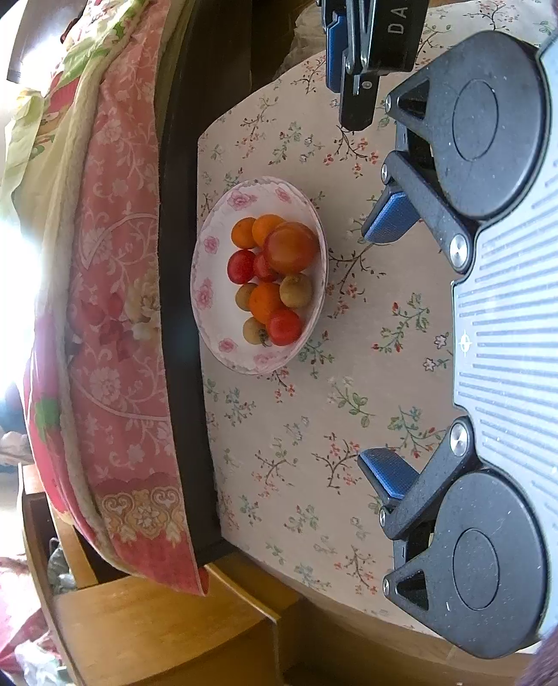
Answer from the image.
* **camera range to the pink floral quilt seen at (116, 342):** 33cm
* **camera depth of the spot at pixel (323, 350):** 27cm
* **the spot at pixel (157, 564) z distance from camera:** 32cm
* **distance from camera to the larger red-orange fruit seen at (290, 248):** 23cm
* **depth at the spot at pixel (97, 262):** 32cm
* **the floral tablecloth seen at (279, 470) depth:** 31cm
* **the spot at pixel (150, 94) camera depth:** 33cm
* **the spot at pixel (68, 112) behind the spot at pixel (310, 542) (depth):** 6cm
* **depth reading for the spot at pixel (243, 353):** 31cm
